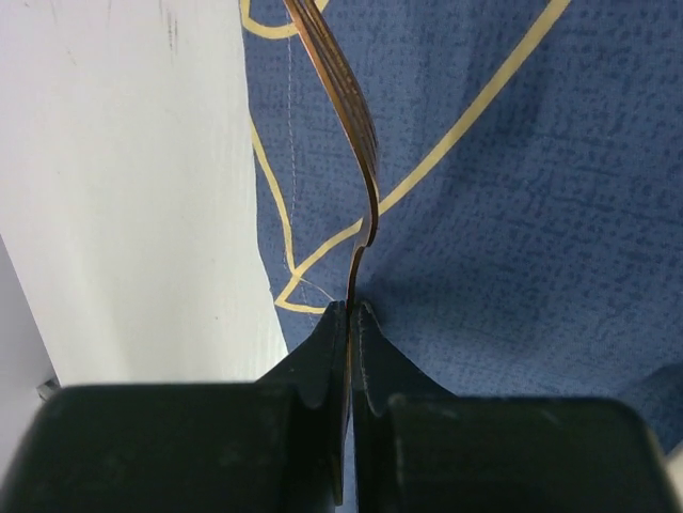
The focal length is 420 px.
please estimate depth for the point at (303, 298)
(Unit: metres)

0.186 m.

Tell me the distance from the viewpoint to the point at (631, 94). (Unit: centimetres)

9.4 cm.

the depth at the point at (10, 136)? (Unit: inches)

11.0 in.

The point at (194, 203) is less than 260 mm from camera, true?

Yep.

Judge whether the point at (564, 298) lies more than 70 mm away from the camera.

Yep.

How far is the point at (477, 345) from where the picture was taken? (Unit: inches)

5.6 in.

